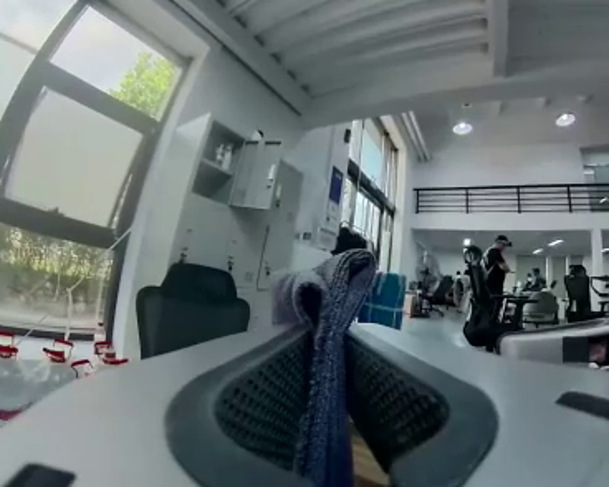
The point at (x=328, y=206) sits eleven feet from the camera.
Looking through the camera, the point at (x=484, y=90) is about five feet away.
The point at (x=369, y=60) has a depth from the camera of six feet.
